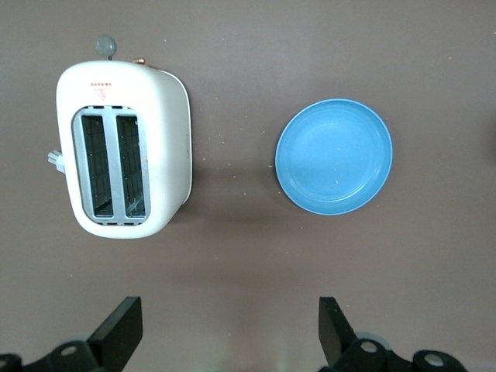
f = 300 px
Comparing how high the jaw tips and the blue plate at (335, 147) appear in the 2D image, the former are lower.
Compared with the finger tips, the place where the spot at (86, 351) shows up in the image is lower.
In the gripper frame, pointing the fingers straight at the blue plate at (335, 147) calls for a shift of 15.5 centimeters to the right and 10.3 centimeters up.
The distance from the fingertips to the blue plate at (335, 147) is 40.7 centimeters.
